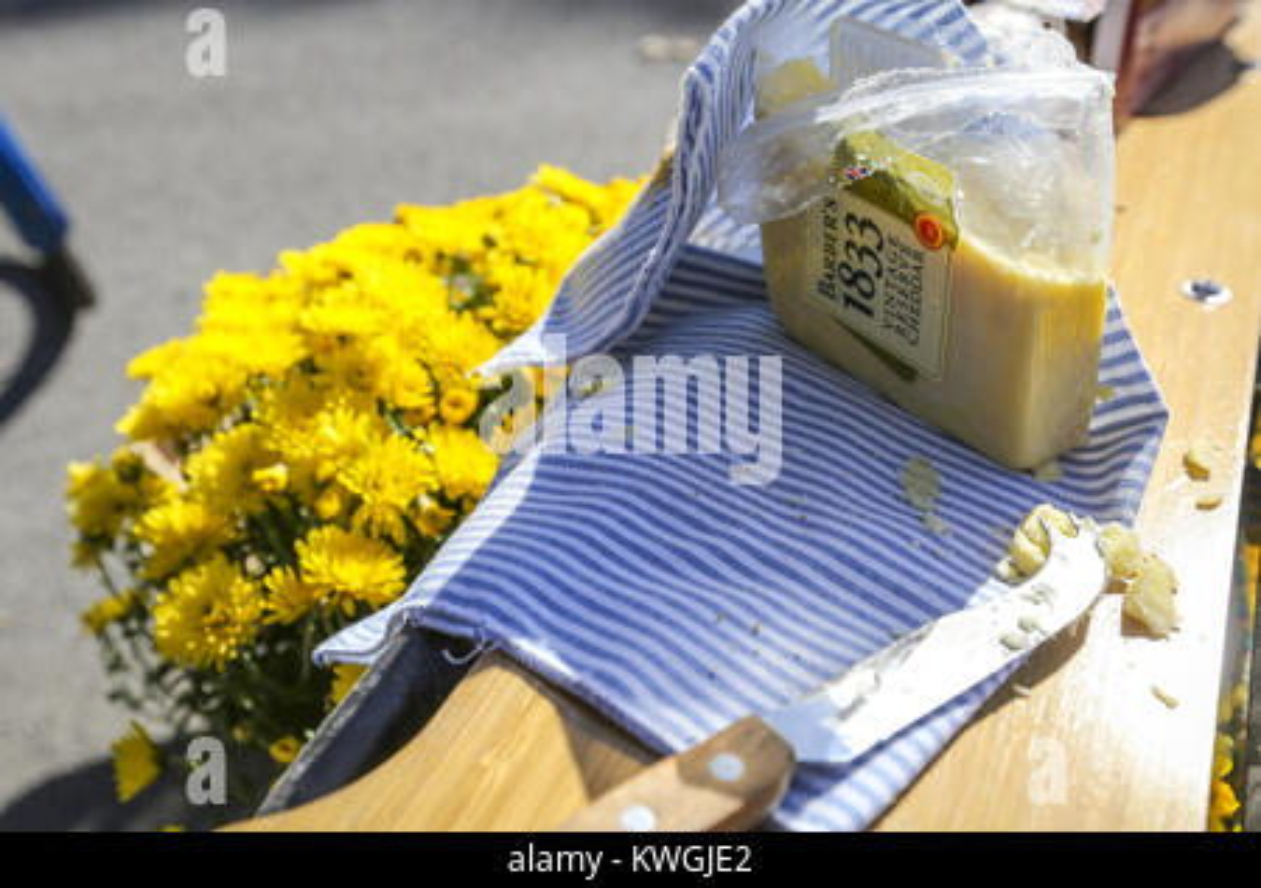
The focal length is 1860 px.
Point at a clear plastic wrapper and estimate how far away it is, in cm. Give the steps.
Pixel: (942, 228)
Edge pixels: (780, 49), (1083, 435)
Apparent span = √((1083 − 780)² + (435 − 49)²) = 491 px
True span ≈ 13.3 cm
Depth = focal length × true span / apparent span = 1860 × 13.3 / 491 = 50.4 cm
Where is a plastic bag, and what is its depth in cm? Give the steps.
Pixel: (968, 133)
Edge pixels: (732, 144), (1113, 161)
Apparent span = √((1113 − 732)² + (161 − 144)²) = 381 px
True span ≈ 10.0 cm
Depth = focal length × true span / apparent span = 1860 × 10.0 / 381 = 48.8 cm
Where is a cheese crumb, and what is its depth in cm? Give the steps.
Pixel: (1153, 598)
Edge pixels: (1150, 556), (1158, 637)
Apparent span = √((1158 − 1150)² + (637 − 556)²) = 81 px
True span ≈ 2.1 cm
Depth = focal length × true span / apparent span = 1860 × 2.1 / 81 = 48.2 cm
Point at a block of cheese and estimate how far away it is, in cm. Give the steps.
Pixel: (940, 301)
Edge pixels: (758, 110), (1088, 415)
Apparent span = √((1088 − 758)² + (415 − 110)²) = 449 px
True span ≈ 12.4 cm
Depth = focal length × true span / apparent span = 1860 × 12.4 / 449 = 51.4 cm
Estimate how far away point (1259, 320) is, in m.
0.587
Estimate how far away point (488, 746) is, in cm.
46.6
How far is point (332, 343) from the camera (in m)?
0.605
